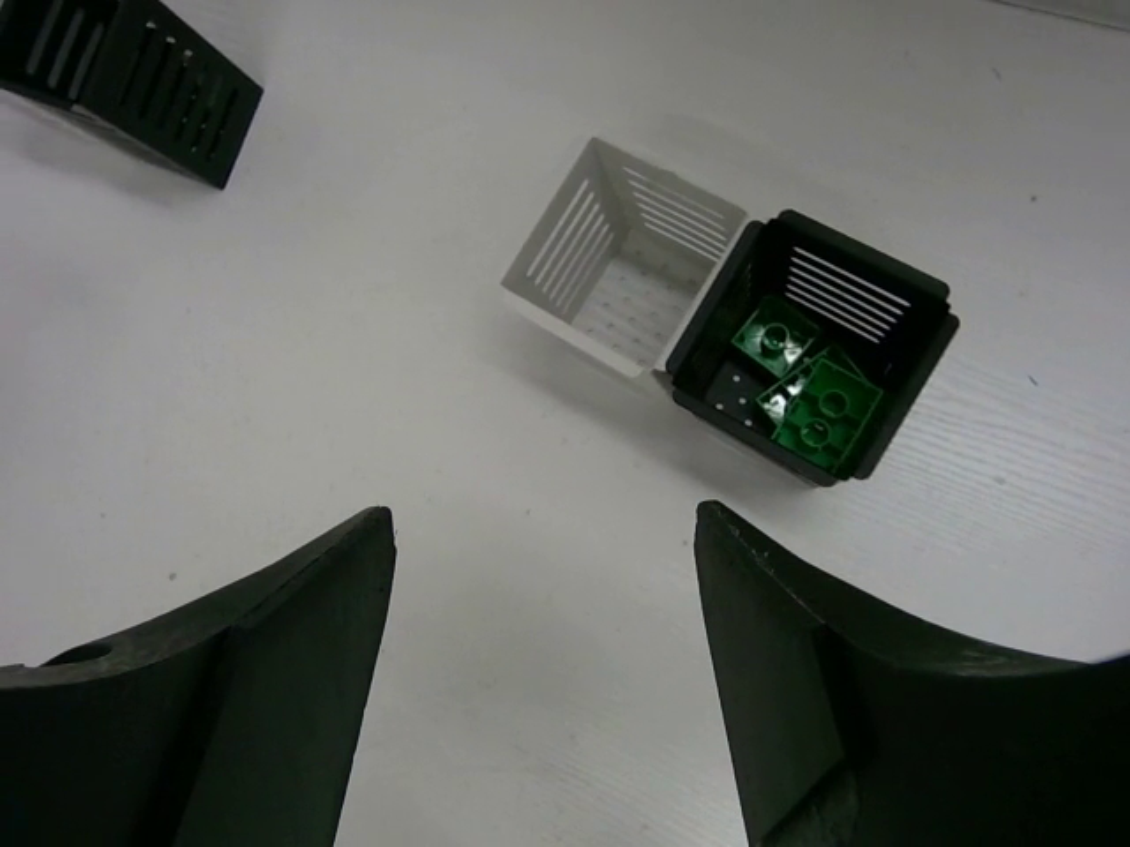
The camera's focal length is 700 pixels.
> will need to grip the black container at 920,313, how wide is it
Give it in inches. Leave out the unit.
3.3
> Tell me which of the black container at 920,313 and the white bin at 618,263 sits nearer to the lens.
black container
